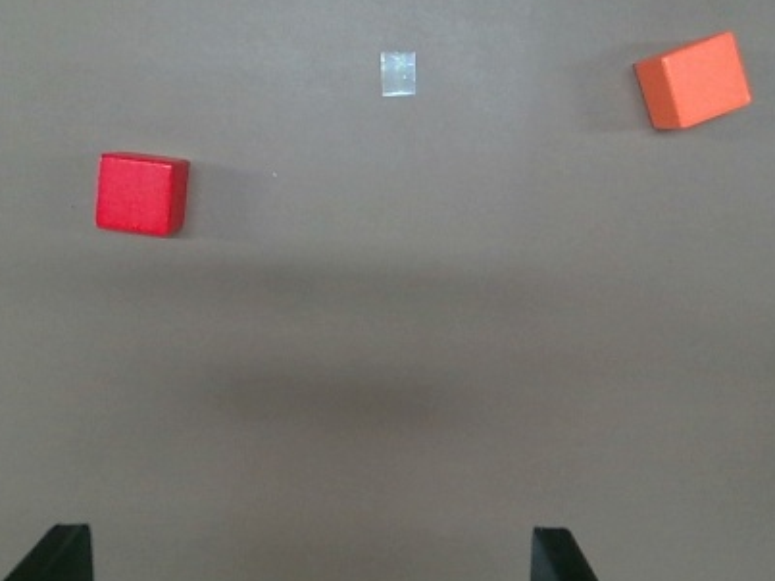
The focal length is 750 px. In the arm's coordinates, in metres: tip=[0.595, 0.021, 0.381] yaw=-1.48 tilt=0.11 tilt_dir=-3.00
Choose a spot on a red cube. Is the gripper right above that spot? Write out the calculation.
Red cube: at (139, 193)
Spot straight below the gripper: (345, 244)
Error right in the image ≈ -0.135 m
Error up in the image ≈ 0.044 m
Image right, in the arm's axes = (cos(yaw), sin(yaw)) = (cos(-1.48), sin(-1.48)) = (0.091, -0.996)
Image up, in the arm's axes = (-sin(yaw), cos(yaw)) = (0.996, 0.091)
Move = error right · image right + error up · image up = -0.135 · (0.091, -0.996) + 0.044 · (0.996, 0.091) = (0.032, 0.138) m
New position = tip + move = (0.595, 0.021) + (0.032, 0.138) = (0.627, 0.159) m
Length of the move = √(0.032² + 0.138²) = 0.142 m
Lined up (within 0.02 m)? 0.142 ≥ 0.02, so no
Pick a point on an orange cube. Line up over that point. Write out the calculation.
Orange cube: at (693, 81)
Spot straight below the gripper: (345, 244)
Error right in the image ≈ 0.231 m
Error up in the image ≈ 0.111 m
Image right, in the arm's axes = (cos(yaw), sin(yaw)) = (cos(-1.48), sin(-1.48)) = (0.091, -0.996)
Image up, in the arm's axes = (-sin(yaw), cos(yaw)) = (0.996, 0.091)
Move = error right · image right + error up · image up = 0.231 · (0.091, -0.996) + 0.111 · (0.996, 0.091) = (0.132, -0.220) m
New position = tip + move = (0.595, 0.021) + (0.132, -0.220) = (0.727, -0.199) m
Length of the move = √(0.132² + (-0.220)²) = 0.257 m
Already lined up (within 0.02 m)? 0.257 ≥ 0.02, so no
